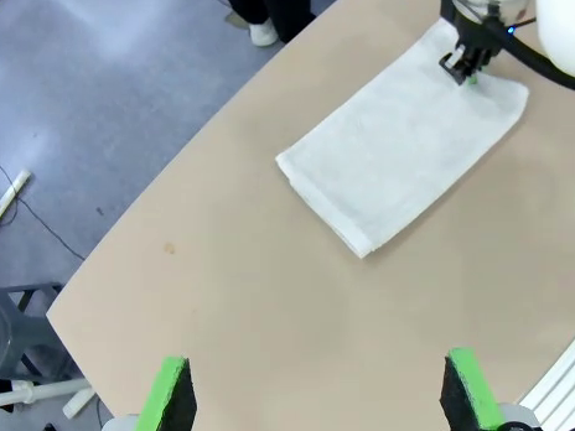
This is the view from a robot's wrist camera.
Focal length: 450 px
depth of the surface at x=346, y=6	67.5 cm
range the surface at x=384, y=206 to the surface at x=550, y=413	44.8 cm
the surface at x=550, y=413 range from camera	59.5 cm
